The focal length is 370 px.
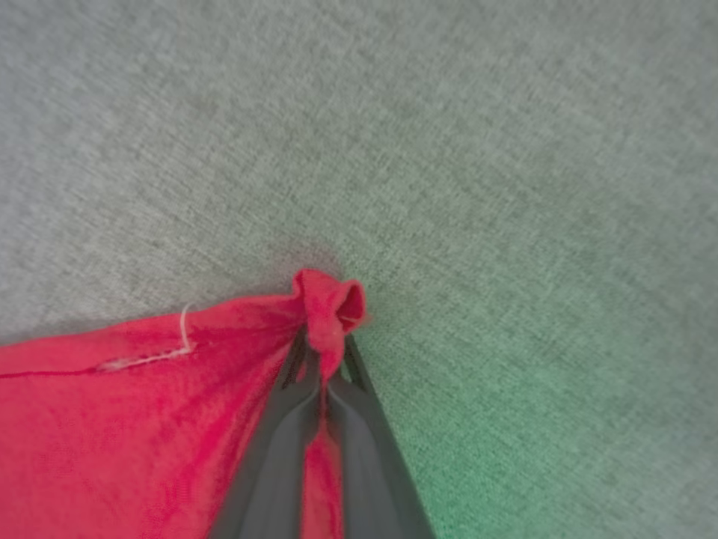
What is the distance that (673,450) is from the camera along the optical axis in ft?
0.353

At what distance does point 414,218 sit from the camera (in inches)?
3.48

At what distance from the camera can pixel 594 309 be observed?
9.8cm

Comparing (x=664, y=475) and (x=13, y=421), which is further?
(x=664, y=475)

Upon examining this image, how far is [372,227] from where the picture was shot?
0.087 metres

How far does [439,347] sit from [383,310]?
0.66 inches

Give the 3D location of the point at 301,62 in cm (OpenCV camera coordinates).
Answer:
(-1.3, -4.5, 8.0)

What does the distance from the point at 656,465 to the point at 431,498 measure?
0.063 metres

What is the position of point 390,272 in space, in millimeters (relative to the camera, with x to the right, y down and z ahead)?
(7, 1, 90)

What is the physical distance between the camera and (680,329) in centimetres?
10.2

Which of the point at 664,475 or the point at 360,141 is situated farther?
the point at 664,475

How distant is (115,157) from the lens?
79mm

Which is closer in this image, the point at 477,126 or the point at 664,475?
the point at 477,126

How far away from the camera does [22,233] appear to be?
0.266ft

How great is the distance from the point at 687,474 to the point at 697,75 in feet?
0.348

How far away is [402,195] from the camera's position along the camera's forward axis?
0.087 metres

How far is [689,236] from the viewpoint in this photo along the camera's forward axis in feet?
0.323

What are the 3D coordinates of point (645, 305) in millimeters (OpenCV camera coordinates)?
(72, 9, 99)

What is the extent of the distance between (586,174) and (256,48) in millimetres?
81

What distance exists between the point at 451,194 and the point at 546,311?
0.038 m

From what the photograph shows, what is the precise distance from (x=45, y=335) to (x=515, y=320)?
0.119 metres
